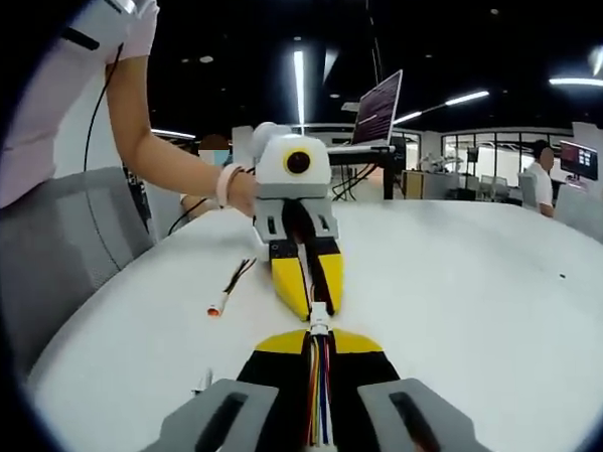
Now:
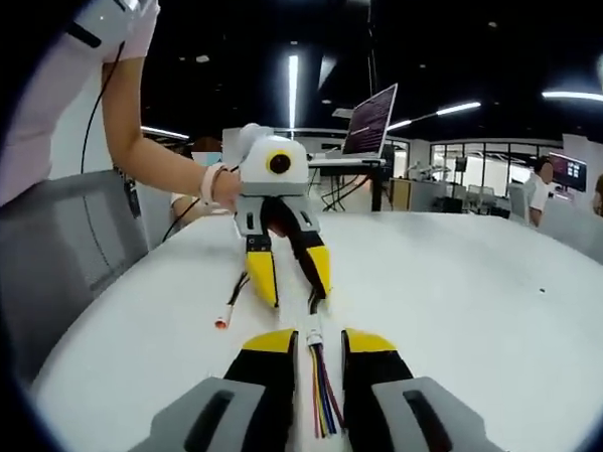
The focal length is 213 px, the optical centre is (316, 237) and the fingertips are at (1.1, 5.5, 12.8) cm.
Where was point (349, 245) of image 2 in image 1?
[359, 232]
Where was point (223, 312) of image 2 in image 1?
[218, 300]
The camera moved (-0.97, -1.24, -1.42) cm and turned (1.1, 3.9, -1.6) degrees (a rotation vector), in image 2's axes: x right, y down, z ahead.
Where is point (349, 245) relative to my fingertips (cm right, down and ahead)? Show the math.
Same point in image 1: (359, 232)
Lens distortion: small
Corrected for the turn = (359, 232) rotated by (-1.1, -3.9, 1.6) degrees = (344, 237)
Parallax in y = 237 - 245 = -8 px, too small to triangulate
Estimated depth ≈ 35.4 cm
Right of the camera ≈ 5.6 cm
Down from the camera ≈ 1.2 cm
Offset = (right, down, depth) - fingertips = (5.6, 1.2, 35.4) - (1.1, 5.5, 12.8) = (4.5, -4.3, 22.6) cm
If I closed now, would that point be between the fingertips? no
